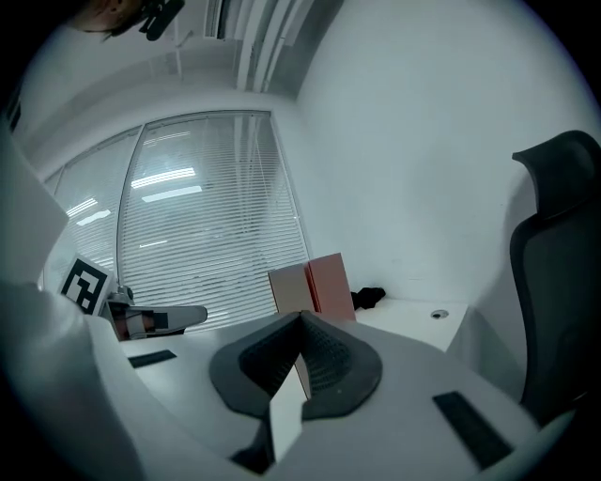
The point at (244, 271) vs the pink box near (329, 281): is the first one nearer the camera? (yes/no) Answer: no
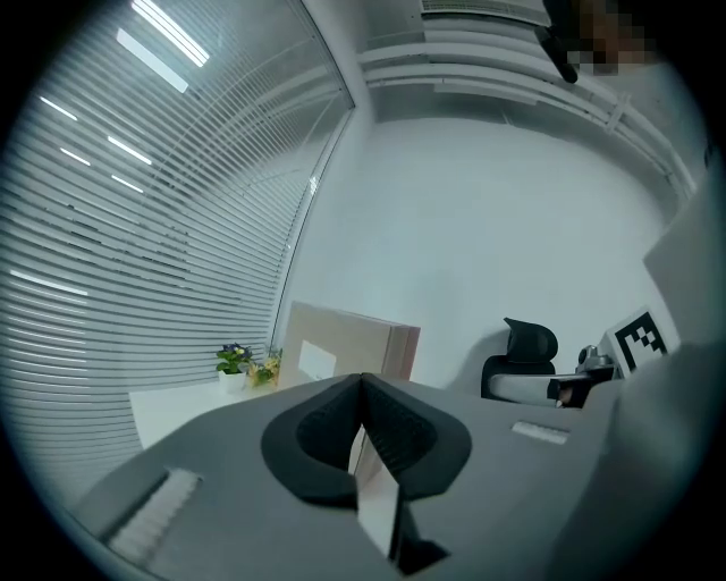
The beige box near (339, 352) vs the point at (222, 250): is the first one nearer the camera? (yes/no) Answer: yes
